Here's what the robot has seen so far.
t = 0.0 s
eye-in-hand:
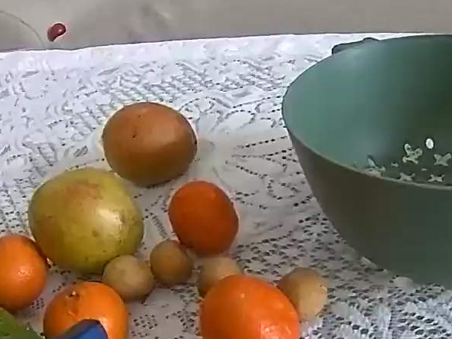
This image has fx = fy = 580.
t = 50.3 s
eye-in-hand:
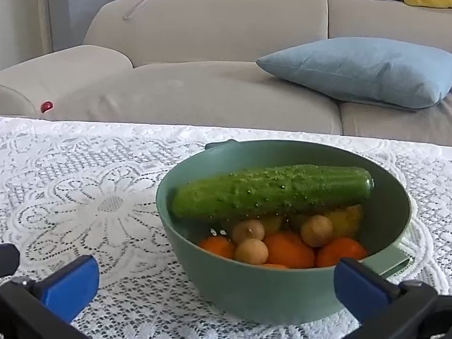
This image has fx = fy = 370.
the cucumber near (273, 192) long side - 6.2 in
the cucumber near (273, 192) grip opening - 1.5 in
